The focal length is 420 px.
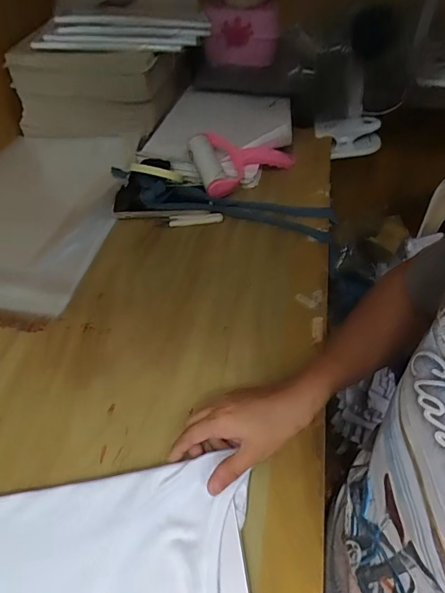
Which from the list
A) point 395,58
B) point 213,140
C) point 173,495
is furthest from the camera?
point 395,58

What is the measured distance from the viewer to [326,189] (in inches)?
27.89

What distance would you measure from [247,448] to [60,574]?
174 mm

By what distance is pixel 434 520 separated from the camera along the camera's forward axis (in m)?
0.220

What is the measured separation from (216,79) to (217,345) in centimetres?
65.6

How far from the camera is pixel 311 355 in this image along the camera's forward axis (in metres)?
0.481

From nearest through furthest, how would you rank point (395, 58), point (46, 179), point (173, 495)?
point (173, 495)
point (395, 58)
point (46, 179)

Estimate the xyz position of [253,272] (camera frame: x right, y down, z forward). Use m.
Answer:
(0.043, -0.034, 0.587)

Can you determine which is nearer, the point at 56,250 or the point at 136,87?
the point at 56,250

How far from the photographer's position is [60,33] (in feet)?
2.307

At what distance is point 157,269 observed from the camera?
597 millimetres

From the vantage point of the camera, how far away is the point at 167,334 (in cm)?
52.0

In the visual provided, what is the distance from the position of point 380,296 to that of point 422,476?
0.679 feet

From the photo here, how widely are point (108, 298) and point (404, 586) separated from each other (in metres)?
0.425

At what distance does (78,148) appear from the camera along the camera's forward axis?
0.813 m

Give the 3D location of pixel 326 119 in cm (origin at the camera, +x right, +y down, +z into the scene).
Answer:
(21.6, -36.6, 86.3)

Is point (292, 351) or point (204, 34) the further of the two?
point (204, 34)

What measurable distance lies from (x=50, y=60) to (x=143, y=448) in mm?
694

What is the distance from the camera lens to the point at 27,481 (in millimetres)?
383

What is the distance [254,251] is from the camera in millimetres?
613

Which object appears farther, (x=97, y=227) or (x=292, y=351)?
(x=97, y=227)

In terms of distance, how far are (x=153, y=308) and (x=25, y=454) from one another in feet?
0.726

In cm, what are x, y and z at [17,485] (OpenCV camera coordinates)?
(-18.8, 17.3, 38.2)
